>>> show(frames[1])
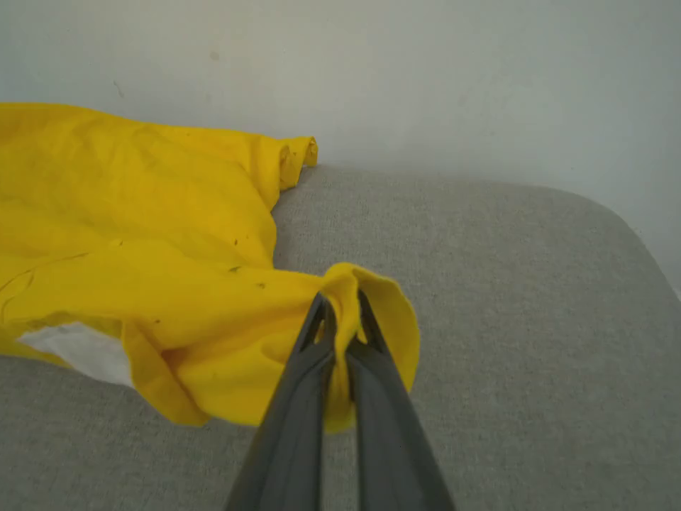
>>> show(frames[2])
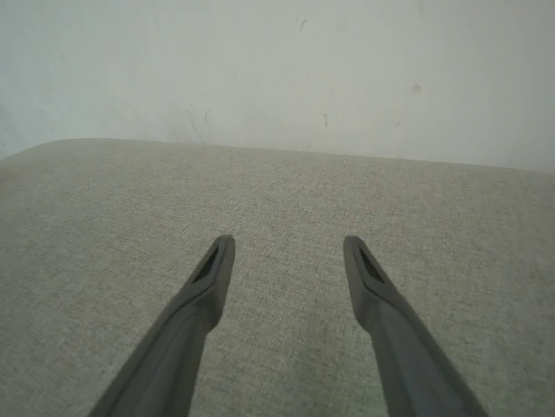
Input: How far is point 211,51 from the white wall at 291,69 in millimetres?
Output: about 138 millimeters
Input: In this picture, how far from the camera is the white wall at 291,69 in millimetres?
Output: about 418 millimeters
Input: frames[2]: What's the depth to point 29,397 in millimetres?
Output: about 127 millimeters
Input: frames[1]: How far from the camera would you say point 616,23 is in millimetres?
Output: about 308 millimeters
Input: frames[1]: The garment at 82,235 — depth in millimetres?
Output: about 227 millimeters
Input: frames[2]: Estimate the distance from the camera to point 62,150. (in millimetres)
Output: about 436 millimeters
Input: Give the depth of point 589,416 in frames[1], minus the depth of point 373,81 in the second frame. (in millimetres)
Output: -174 millimeters
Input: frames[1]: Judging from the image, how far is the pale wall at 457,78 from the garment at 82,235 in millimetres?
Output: about 366 millimeters
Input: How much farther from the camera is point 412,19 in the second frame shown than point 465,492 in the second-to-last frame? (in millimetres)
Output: 147 millimeters
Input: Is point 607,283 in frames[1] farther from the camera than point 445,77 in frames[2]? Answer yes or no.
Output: no
